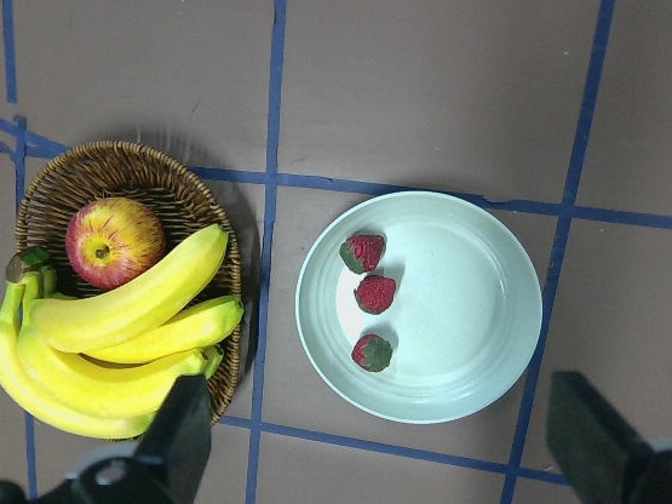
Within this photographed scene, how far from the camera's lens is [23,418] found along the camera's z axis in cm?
58.0

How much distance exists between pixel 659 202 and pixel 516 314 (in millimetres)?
136

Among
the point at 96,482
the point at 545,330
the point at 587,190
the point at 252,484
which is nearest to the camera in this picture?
the point at 96,482

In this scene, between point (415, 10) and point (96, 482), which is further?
point (415, 10)

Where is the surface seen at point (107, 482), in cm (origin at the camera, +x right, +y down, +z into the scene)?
(-3.9, 3.9, 9.6)

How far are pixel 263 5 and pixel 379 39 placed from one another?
0.312 feet

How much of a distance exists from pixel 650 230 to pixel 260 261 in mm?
314

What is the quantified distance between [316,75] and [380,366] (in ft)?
0.787

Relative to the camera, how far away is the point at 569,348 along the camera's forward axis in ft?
1.538

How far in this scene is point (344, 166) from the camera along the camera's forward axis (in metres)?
0.461

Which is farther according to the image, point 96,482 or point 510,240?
point 510,240

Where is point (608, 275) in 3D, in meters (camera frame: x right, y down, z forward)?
(0.216, 0.019, 0.448)

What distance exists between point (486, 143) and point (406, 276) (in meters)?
0.124

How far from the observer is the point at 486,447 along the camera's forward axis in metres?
0.504

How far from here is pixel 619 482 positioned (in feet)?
0.355

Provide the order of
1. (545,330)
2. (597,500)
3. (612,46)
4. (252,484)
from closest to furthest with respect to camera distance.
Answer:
1. (597,500)
2. (612,46)
3. (545,330)
4. (252,484)

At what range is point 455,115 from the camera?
1.433 feet

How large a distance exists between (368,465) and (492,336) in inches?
6.84

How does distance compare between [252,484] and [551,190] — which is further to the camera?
[252,484]

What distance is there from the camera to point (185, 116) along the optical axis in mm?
472

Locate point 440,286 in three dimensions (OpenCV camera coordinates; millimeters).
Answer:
(86, 28, 468)

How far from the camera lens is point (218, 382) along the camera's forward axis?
1.642ft

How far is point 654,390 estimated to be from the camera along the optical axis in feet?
1.529
